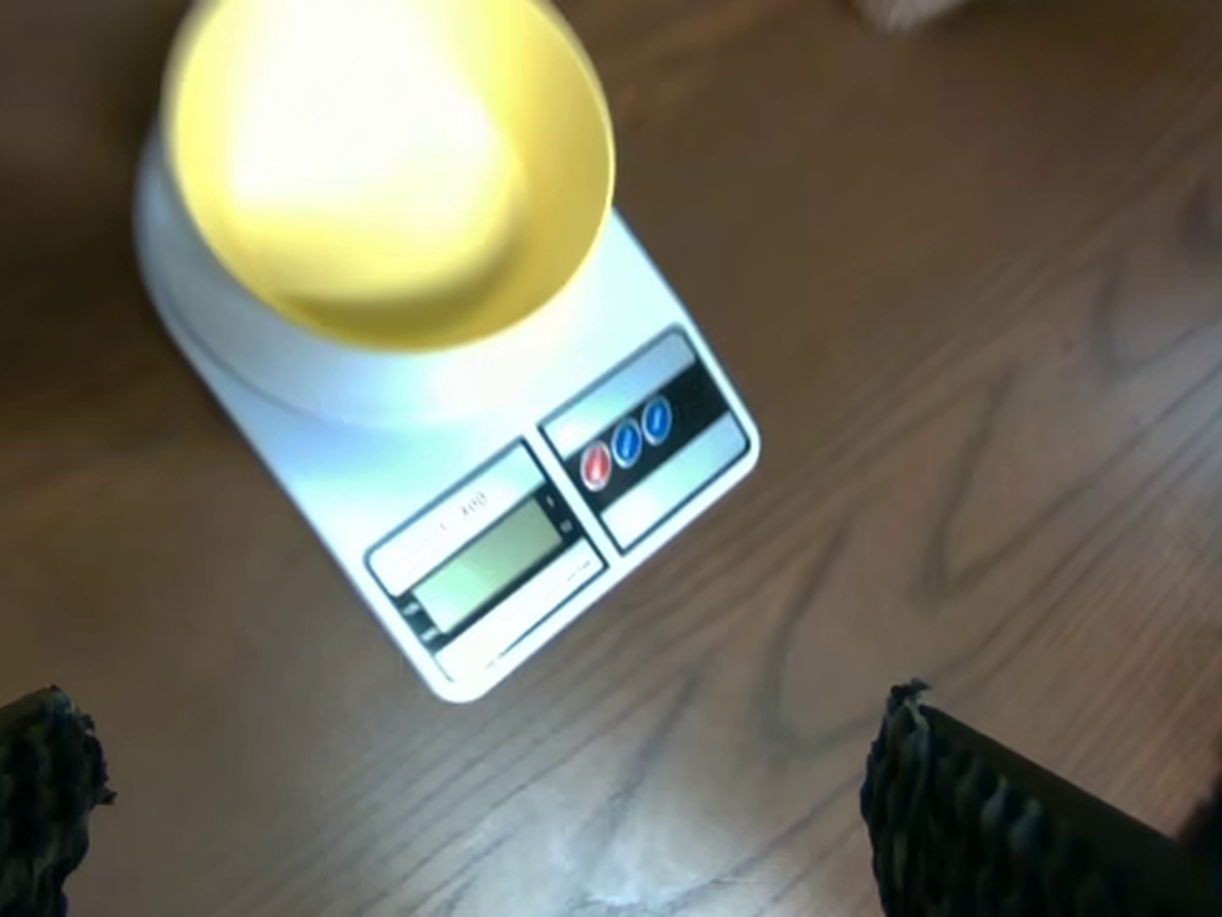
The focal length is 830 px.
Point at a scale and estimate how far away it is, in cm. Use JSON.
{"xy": [492, 467], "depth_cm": 27.6}
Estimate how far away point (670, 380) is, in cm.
29.8
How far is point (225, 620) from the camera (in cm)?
27.1
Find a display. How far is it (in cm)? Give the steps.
Pixel: (497, 559)
Endpoints: (428, 612), (548, 517)
Size in pixels = √((548 − 428)² + (612 − 517)²) = 153 px
Real size ≈ 5.1 cm
Distance from the camera = focal length × real size ÷ size in pixels = 830 × 5.1 ÷ 153 = 27.7 cm
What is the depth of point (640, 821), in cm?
29.4
